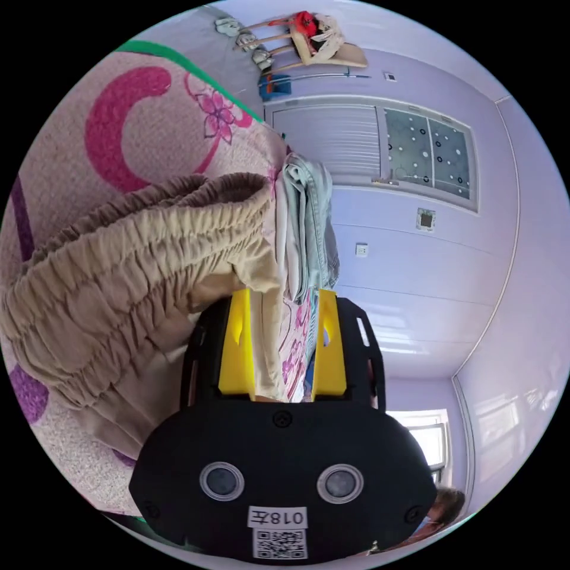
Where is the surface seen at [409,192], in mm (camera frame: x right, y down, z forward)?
(1103, -877, 1093)

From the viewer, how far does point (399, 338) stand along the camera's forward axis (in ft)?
5.678

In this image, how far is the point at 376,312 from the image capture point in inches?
67.15

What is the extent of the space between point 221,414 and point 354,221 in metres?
1.645

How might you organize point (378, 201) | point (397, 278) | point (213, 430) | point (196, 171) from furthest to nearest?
point (397, 278) > point (378, 201) > point (196, 171) > point (213, 430)

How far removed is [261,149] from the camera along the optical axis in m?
0.246

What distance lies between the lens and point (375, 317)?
173.5 cm

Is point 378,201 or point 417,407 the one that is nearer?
point 378,201

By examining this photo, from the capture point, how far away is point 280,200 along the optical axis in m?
0.330

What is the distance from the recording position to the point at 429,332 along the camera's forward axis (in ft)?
5.093

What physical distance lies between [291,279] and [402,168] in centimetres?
158.3

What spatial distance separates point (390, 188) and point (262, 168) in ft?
4.838

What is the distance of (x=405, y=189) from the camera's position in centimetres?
109.9

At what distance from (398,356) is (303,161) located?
2.441 m

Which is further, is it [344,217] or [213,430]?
[344,217]

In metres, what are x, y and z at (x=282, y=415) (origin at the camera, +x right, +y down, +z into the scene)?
(-0.002, 0.043, 0.048)

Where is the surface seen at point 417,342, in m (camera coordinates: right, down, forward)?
(1.656, 0.666, 1.664)

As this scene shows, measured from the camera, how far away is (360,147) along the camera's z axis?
42.08 inches

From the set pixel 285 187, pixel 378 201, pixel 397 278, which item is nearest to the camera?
pixel 285 187

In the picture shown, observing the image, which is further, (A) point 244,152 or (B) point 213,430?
(A) point 244,152

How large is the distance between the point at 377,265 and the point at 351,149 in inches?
44.57

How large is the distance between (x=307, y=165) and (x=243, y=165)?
0.147 m

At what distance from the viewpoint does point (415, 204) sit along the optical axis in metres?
1.115
